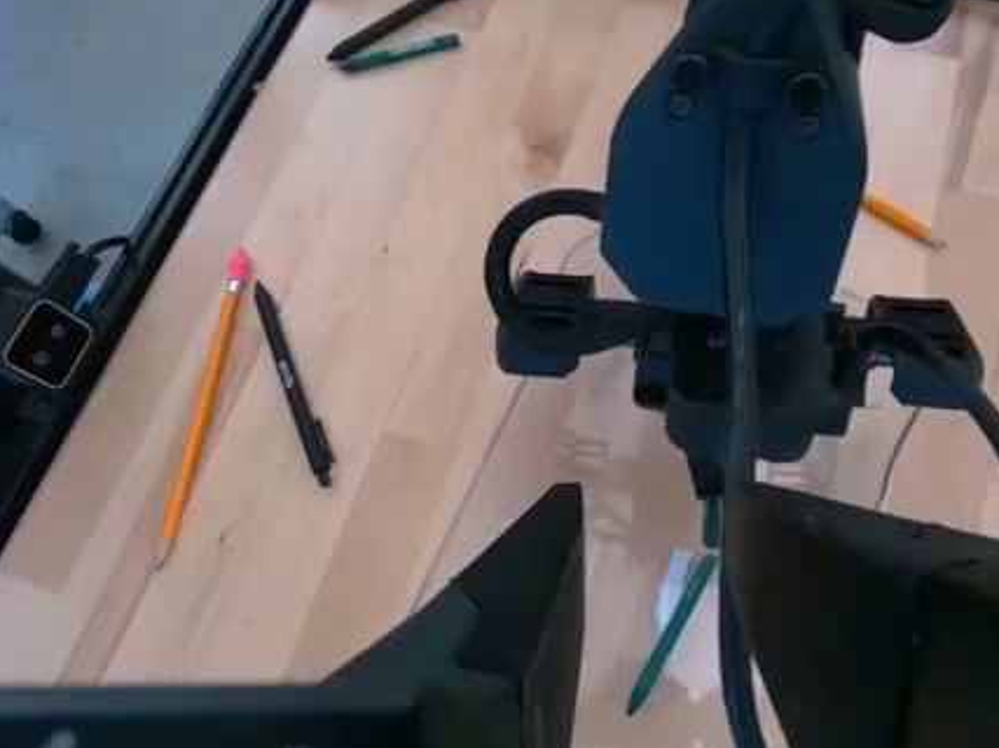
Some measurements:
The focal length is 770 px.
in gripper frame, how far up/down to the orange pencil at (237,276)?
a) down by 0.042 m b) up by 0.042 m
a) down by 0.042 m
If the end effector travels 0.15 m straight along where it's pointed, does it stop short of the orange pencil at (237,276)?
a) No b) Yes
b) Yes
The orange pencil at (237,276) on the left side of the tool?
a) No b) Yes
b) Yes
